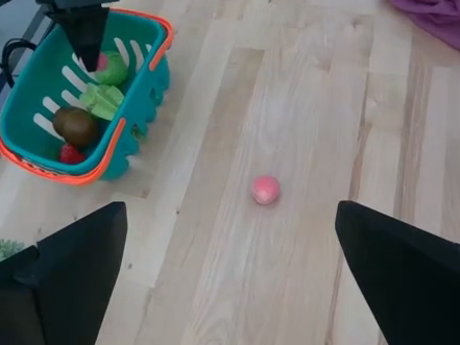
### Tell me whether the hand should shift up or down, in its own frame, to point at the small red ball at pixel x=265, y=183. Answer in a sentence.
In gripper coordinates, the vertical direction toward the small red ball at pixel x=265, y=183 is down.

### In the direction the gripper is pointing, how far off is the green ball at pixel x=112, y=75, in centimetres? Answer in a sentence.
The green ball at pixel x=112, y=75 lies ahead of the gripper tips, along the gripper axis, by 39.2cm.

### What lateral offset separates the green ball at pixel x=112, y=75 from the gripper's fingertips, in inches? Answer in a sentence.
In the left-right direction, the green ball at pixel x=112, y=75 is displaced from the claw by 5.6in left.

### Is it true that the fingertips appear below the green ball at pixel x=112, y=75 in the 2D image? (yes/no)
Yes.

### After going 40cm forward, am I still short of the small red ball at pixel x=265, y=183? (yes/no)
No

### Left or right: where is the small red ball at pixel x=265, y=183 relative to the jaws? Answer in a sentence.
In the photo, the small red ball at pixel x=265, y=183 is found to the right of the gripper.

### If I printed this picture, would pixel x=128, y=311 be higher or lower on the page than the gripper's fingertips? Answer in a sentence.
In the picture, pixel x=128, y=311 appears lower than the gripper's fingertips.

